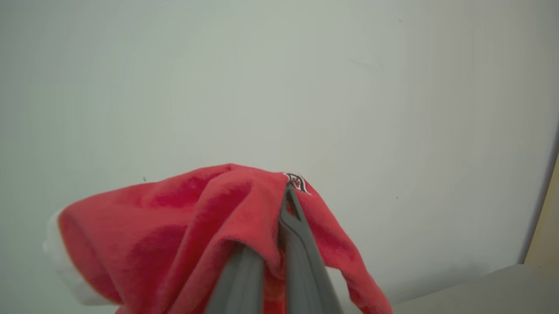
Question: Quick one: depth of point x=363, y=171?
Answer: About 43.6 cm.

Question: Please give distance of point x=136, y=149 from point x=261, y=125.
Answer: About 19.6 cm apart.

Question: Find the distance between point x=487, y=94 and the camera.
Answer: Looks like 53.9 cm.

